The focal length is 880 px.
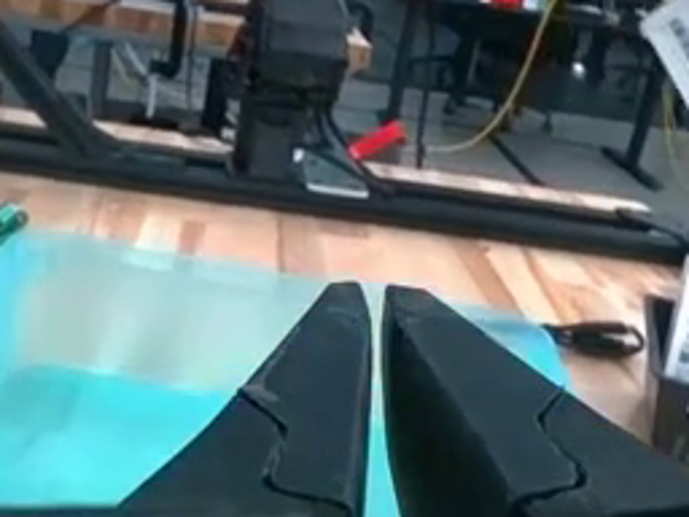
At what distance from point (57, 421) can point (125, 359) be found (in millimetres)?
51

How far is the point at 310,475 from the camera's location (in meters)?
0.06

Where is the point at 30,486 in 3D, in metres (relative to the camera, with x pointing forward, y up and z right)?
(0.350, -0.089, -0.124)

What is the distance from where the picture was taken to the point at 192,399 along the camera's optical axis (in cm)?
43.0

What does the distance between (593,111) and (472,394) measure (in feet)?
15.52

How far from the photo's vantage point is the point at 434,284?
62.0cm

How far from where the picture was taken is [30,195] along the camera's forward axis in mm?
638

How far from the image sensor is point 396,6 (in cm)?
404.7

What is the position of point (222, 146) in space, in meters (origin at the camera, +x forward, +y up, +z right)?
(0.751, 0.097, -0.107)

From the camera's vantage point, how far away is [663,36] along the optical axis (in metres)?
0.35

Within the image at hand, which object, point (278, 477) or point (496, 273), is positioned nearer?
point (278, 477)

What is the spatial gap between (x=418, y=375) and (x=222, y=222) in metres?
0.58

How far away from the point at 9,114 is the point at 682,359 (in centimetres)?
57.4

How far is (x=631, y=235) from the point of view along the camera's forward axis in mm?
756

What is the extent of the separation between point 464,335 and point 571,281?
605mm

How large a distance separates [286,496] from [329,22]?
24.40 inches

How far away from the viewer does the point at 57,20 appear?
1.58 meters

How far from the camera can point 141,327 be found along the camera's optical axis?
0.43 metres

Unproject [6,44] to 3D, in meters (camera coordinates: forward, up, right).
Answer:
(0.641, 0.162, -0.256)
